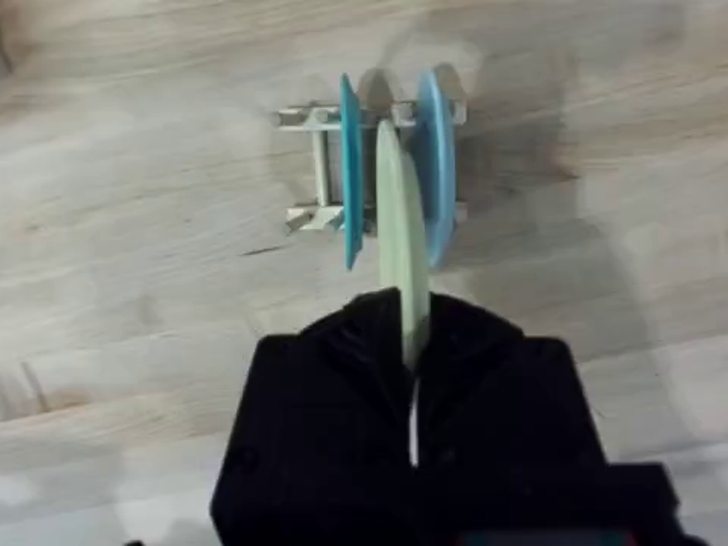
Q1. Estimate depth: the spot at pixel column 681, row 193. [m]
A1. 0.368 metres

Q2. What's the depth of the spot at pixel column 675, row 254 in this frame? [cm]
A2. 37.8 centimetres

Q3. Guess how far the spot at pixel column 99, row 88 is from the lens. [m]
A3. 0.407 metres

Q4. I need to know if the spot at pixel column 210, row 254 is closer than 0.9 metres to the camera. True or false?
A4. true

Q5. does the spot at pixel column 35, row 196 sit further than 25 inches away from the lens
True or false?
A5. false

